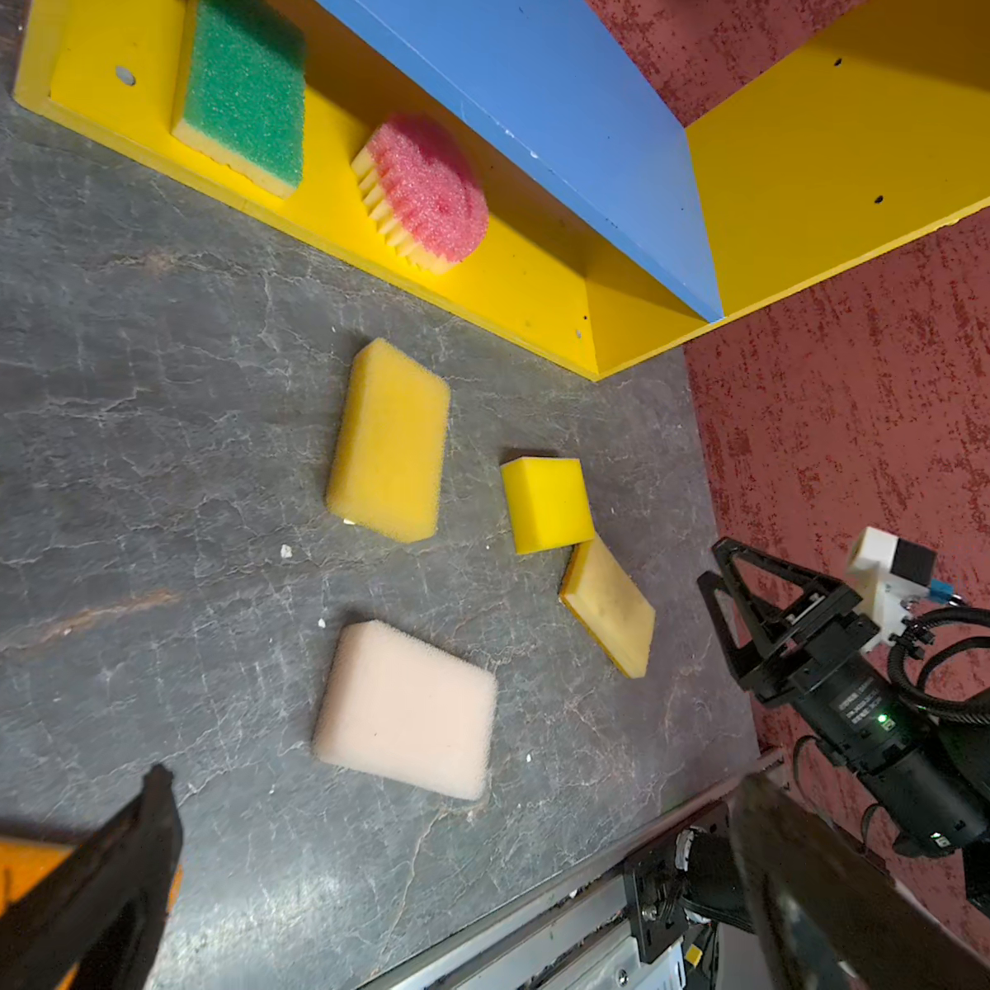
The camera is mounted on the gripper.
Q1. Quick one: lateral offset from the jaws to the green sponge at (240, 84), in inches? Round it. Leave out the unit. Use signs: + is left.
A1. +5

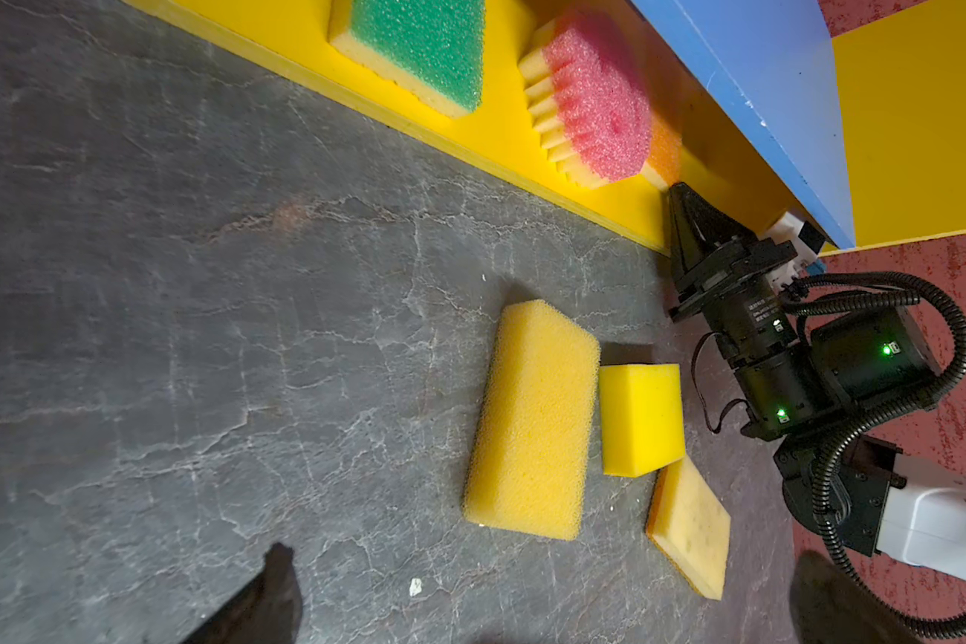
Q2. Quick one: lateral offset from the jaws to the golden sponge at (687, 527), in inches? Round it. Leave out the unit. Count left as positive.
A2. -5

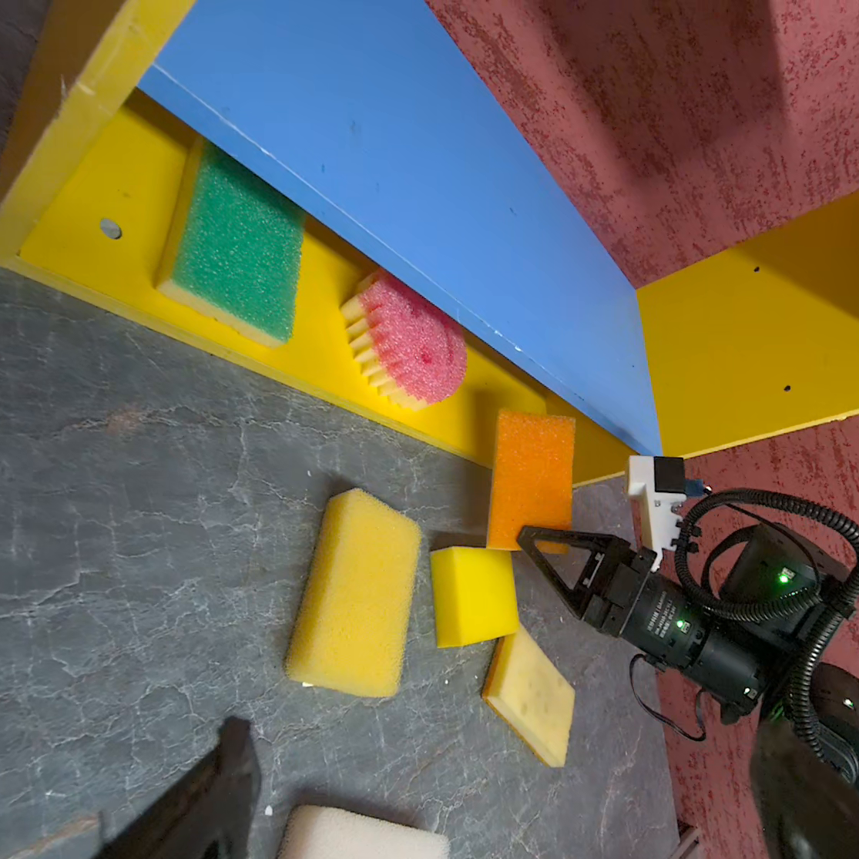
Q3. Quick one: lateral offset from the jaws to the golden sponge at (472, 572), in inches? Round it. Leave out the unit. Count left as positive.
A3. +1

